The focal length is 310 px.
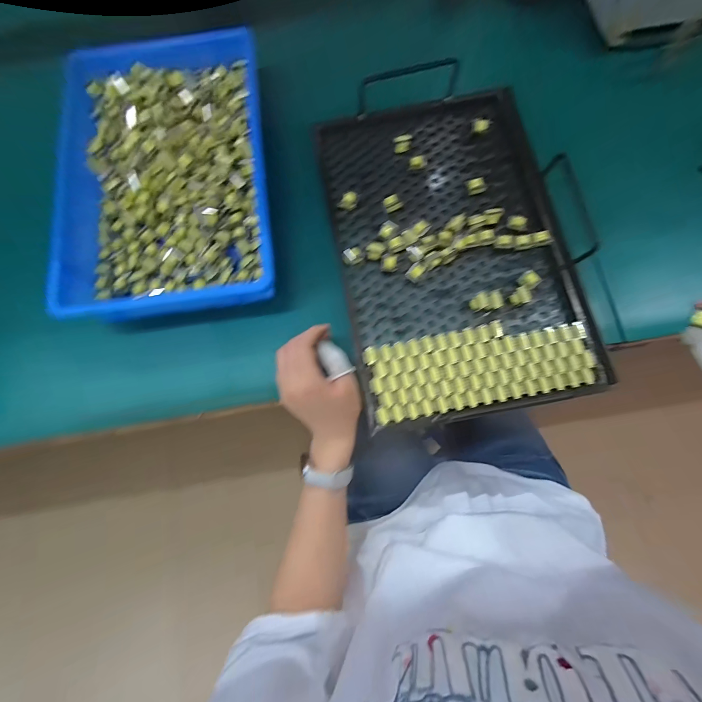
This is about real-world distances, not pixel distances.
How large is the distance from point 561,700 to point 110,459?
898mm

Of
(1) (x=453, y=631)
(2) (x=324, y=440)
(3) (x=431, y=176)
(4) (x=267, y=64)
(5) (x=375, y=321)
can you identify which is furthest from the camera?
(4) (x=267, y=64)

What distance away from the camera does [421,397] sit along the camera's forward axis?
347 millimetres

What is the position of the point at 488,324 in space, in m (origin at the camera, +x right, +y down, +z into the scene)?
(0.159, -0.031, 0.359)

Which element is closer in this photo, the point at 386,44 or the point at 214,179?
the point at 214,179

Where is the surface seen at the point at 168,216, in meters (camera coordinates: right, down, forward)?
(-0.231, -0.170, 0.391)

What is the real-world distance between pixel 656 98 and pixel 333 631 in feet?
2.537

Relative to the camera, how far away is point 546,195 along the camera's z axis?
1.270 feet

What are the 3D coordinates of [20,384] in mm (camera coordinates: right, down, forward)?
(-711, 73, 666)

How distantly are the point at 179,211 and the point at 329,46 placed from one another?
0.365 m

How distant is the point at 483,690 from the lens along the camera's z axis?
20.9 cm

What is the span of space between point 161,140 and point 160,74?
10.0 cm

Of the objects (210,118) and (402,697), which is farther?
(210,118)

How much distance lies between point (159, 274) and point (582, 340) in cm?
50.9

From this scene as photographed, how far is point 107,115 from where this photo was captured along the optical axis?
0.404 meters

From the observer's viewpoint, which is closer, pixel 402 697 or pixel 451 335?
pixel 402 697

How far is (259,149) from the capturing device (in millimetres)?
384

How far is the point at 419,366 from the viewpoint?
1.158 ft

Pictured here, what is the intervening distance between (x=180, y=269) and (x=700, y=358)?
527 mm

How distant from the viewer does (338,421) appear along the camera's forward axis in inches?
13.33

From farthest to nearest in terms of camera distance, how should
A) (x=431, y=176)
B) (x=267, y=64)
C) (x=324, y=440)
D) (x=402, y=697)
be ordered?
(x=267, y=64) → (x=431, y=176) → (x=324, y=440) → (x=402, y=697)

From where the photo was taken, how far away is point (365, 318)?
1.245 ft

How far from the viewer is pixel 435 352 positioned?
0.354m
